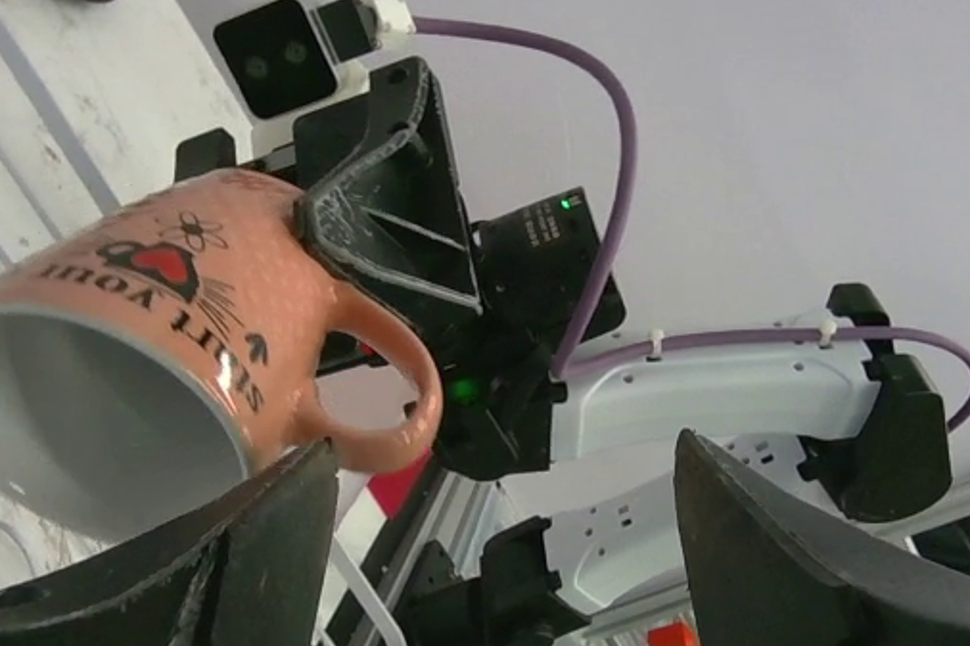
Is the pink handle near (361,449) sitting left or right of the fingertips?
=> left
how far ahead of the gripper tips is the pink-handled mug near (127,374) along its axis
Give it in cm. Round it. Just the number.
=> 3
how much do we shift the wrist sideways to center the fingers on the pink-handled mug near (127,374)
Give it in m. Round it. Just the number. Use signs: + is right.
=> -0.09
